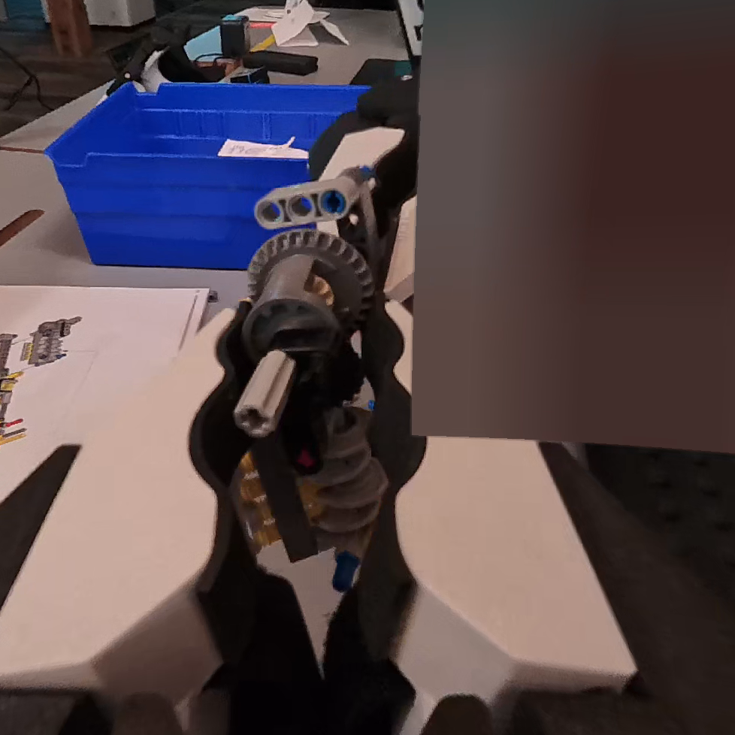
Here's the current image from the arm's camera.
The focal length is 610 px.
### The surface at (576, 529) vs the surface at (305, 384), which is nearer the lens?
the surface at (576, 529)

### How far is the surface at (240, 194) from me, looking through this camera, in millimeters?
about 471 mm

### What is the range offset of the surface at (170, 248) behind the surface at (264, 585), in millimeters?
about 230 mm

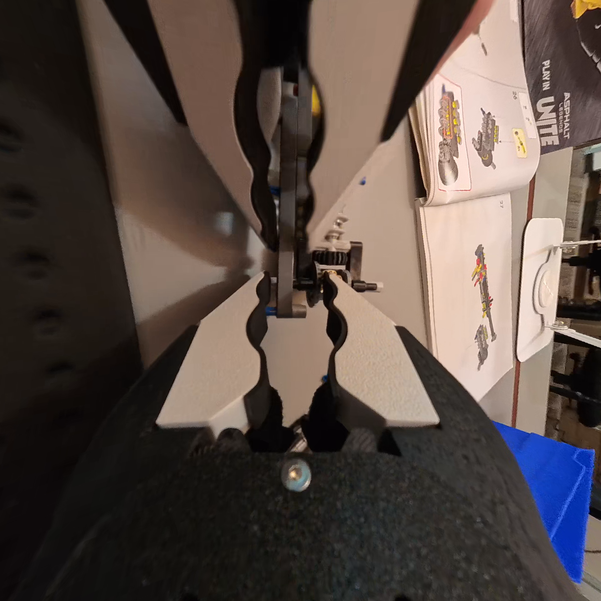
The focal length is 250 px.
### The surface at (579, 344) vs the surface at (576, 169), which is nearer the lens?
the surface at (579, 344)

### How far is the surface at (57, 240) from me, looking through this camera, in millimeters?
about 97 mm

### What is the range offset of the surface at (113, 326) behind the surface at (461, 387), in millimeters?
about 40 mm

